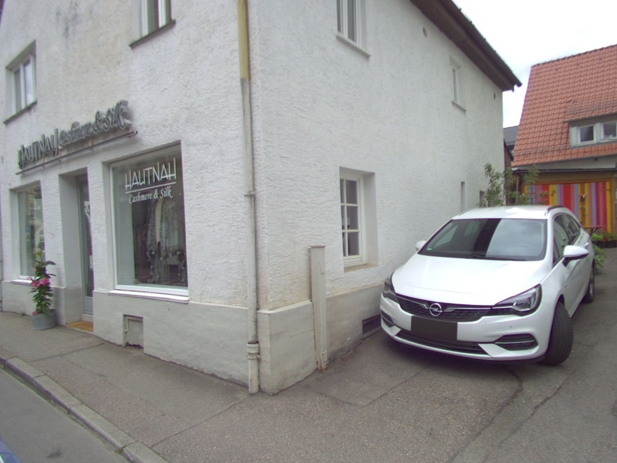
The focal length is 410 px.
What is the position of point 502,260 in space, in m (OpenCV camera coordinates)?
(1.98, 0.29, 4.15)

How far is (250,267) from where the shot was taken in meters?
3.58

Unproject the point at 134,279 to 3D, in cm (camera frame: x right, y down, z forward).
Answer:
(-240, 65, 560)

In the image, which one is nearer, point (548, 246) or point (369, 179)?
point (548, 246)

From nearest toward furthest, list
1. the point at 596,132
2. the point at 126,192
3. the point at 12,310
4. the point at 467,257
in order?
the point at 467,257 < the point at 126,192 < the point at 12,310 < the point at 596,132

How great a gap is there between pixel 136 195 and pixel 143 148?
0.56 m

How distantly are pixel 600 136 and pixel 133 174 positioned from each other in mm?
18935

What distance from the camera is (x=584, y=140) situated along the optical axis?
1879cm

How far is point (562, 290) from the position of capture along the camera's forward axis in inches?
152

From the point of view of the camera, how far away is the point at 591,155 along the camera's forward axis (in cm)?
1658

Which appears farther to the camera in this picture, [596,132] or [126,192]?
[596,132]

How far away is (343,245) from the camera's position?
4579 mm

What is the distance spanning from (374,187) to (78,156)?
410 cm

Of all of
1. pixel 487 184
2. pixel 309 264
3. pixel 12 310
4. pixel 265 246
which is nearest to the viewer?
pixel 265 246

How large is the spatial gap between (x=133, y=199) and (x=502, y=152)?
9.07 metres

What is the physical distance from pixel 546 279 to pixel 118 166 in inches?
206

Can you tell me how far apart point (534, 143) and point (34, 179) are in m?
19.4

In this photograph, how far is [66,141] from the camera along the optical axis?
5757mm

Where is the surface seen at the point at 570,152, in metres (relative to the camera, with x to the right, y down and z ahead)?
(11.18, -3.30, 17.37)

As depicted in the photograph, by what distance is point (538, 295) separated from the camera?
11.8ft

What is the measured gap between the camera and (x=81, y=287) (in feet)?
20.9

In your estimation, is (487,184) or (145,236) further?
(487,184)

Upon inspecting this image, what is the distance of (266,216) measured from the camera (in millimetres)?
3609
